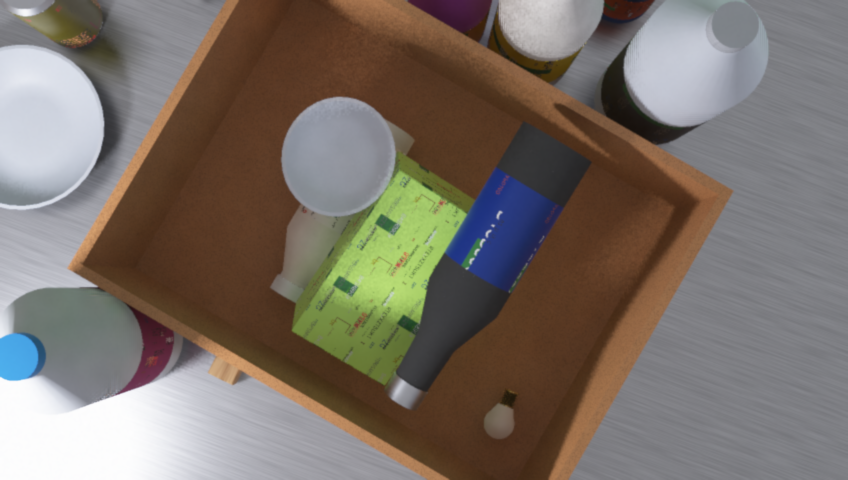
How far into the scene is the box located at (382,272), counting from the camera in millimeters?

943 millimetres

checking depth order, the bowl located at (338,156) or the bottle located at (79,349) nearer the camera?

the bottle

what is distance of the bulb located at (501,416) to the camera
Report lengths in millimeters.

1028 millimetres

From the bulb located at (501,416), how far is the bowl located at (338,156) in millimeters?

266 millimetres

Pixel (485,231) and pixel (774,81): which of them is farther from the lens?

pixel (774,81)

